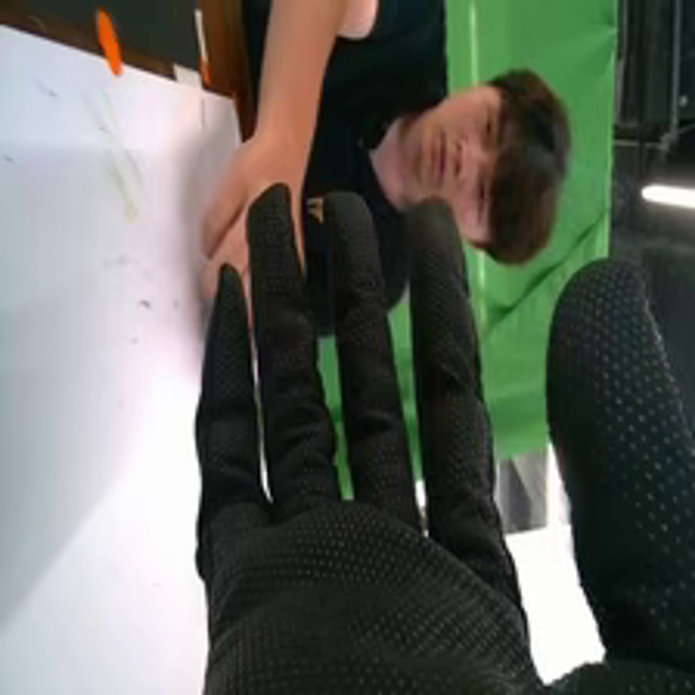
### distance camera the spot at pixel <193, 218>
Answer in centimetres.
It's roughly 28.6 centimetres from the lens.

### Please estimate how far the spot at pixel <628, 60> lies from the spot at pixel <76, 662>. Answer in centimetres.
The distance is about 313.2 centimetres.

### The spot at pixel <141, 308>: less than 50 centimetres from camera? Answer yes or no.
Yes.

